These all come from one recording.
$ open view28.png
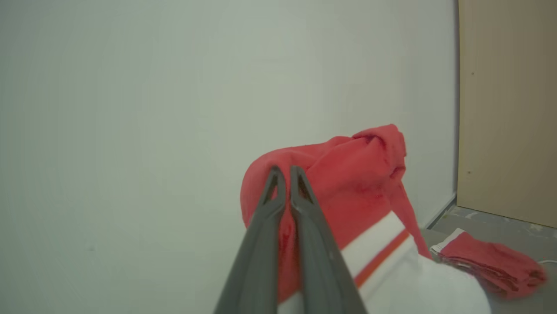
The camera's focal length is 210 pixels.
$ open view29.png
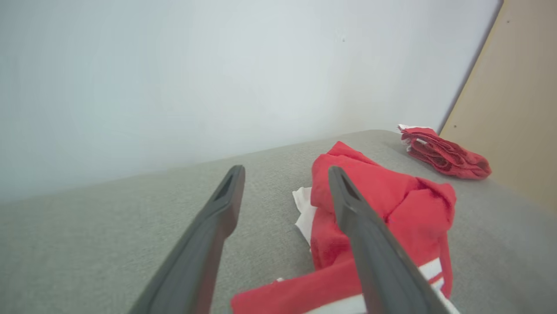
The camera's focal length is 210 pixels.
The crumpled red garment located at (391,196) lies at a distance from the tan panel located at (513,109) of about 116.7 centimeters.
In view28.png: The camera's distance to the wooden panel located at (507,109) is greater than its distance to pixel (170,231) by 54.1 centimeters.
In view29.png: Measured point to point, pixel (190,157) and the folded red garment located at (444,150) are 52.0 centimeters apart.
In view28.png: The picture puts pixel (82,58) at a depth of 28.6 centimeters.
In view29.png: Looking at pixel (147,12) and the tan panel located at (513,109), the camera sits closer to pixel (147,12).
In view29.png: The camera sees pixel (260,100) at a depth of 52.6 centimeters.
